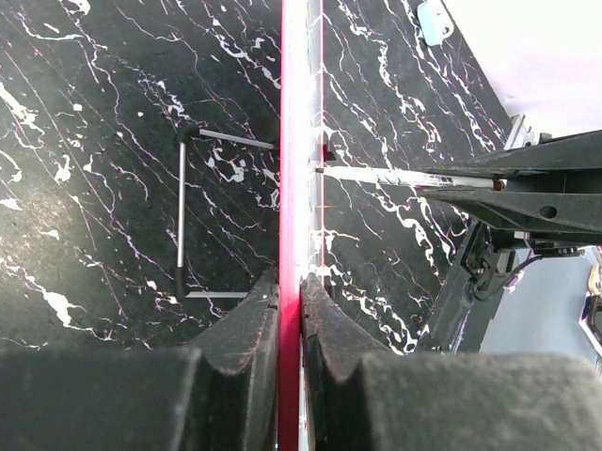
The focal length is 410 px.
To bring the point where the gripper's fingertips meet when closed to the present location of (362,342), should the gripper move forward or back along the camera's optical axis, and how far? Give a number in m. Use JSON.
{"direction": "back", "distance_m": 0.067}

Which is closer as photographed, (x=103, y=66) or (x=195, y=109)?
(x=103, y=66)

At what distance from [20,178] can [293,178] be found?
258 millimetres

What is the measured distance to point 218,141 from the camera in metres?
0.388

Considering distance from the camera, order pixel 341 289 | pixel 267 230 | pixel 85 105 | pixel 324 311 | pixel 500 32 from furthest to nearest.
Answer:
pixel 500 32 → pixel 341 289 → pixel 267 230 → pixel 85 105 → pixel 324 311

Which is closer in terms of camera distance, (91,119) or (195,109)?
(91,119)

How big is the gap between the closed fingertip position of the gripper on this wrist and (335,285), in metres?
0.309

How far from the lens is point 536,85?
729 millimetres

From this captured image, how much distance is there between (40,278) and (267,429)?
0.891 ft

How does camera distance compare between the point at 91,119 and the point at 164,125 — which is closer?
the point at 91,119

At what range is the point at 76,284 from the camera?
0.978ft

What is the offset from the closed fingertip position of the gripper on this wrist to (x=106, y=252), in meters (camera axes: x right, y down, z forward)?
(-0.147, 0.002, 0.165)

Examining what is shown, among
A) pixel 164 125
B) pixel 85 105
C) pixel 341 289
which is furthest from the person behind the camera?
pixel 341 289

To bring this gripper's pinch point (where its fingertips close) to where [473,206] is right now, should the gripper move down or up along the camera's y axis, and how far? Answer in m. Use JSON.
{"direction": "up", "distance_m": 0.033}

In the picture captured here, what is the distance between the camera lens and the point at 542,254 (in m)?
0.587

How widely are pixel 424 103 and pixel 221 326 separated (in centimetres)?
58.8

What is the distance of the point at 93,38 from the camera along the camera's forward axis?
0.331m

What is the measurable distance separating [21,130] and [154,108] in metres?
0.104

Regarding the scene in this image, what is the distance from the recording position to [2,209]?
27.7 centimetres

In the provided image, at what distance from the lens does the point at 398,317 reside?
1.659ft

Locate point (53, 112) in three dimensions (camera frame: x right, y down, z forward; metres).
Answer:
(-0.188, -0.086, 0.305)

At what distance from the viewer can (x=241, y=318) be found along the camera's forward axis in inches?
3.76

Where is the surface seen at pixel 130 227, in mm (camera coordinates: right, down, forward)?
(-138, 2, 327)

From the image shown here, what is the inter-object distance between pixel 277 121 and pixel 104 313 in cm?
25.0

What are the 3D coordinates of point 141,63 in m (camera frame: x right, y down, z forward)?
(-0.139, -0.142, 0.353)

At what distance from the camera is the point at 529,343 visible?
2.287ft
